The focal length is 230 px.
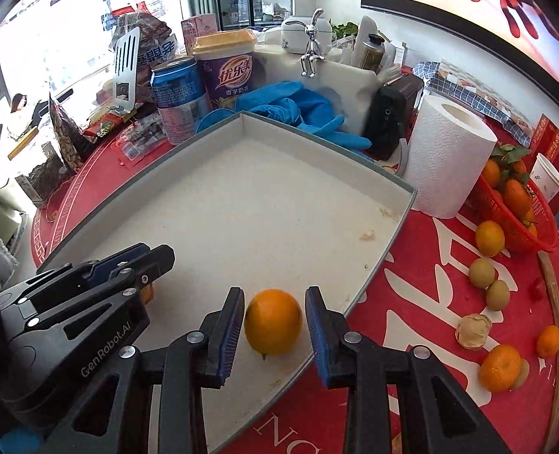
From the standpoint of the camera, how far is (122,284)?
92 millimetres

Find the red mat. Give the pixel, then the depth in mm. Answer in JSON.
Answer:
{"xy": [422, 315], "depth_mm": 138}

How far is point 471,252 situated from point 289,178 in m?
0.199

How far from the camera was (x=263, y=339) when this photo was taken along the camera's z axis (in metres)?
0.111

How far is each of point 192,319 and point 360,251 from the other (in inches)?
5.21

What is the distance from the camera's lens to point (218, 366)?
64 mm

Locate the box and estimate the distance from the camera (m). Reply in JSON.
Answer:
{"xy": [392, 206], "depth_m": 0.194}

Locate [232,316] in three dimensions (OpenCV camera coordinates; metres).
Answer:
(-0.019, 0.037, 0.089)

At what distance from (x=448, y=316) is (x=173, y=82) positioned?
0.343 metres

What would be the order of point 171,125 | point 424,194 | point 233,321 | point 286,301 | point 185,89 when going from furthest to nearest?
point 171,125 > point 185,89 > point 424,194 > point 286,301 > point 233,321

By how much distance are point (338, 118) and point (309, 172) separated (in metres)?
0.062

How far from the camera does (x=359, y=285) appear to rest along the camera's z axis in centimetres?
15.4

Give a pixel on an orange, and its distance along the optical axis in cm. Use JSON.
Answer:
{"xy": [273, 321], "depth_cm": 11.1}

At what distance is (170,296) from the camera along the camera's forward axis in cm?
14.9

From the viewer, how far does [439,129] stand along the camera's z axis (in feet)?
0.461

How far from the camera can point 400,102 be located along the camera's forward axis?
18.2cm

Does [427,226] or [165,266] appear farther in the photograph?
[427,226]

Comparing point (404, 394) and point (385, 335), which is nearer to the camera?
point (404, 394)

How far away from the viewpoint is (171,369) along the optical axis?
56 mm

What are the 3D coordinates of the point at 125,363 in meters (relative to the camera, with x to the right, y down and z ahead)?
(-0.051, 0.045, 0.054)
